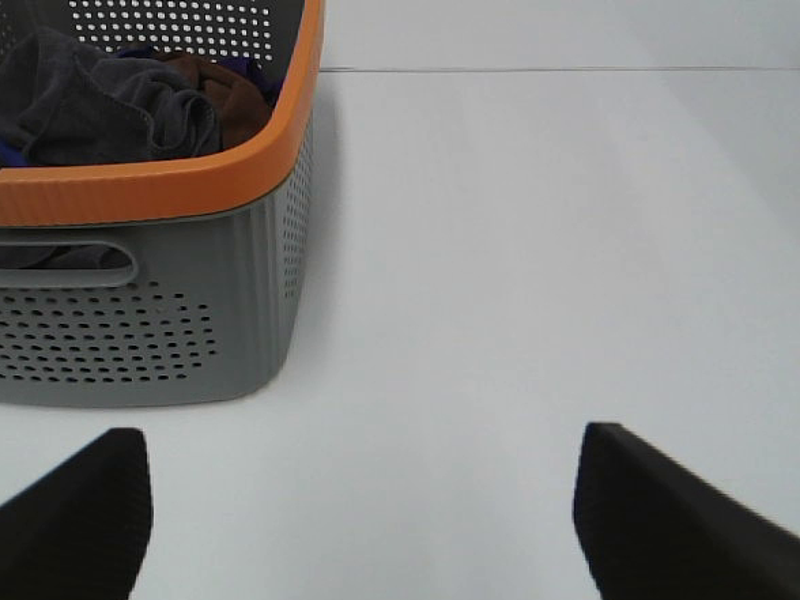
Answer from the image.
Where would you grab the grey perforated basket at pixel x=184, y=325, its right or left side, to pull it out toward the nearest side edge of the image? Left.
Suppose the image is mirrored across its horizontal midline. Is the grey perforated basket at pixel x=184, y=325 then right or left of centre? Left.
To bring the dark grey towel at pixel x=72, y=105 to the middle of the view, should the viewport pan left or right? Left.
